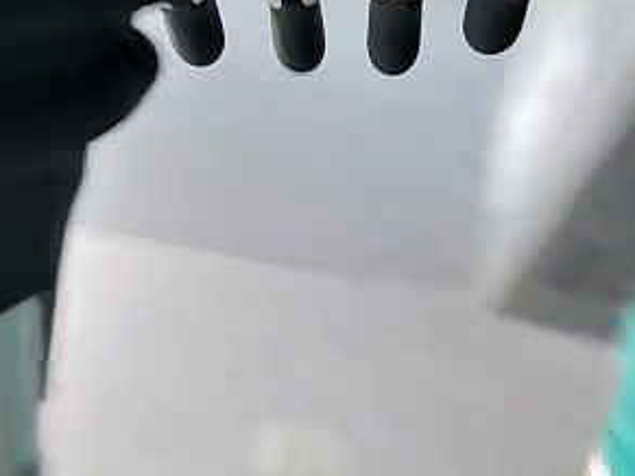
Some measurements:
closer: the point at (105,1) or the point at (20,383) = the point at (105,1)
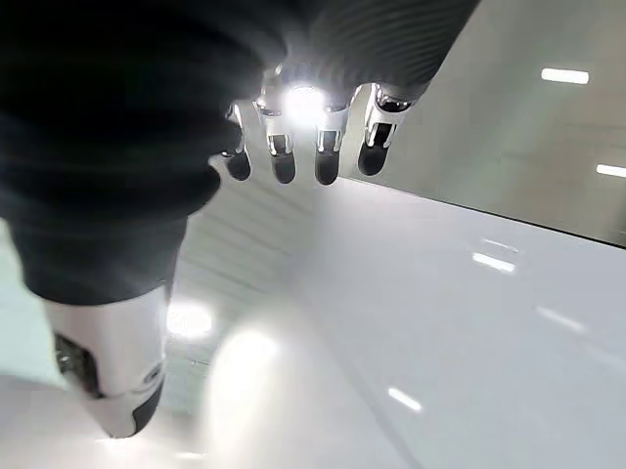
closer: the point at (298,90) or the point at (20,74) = the point at (20,74)
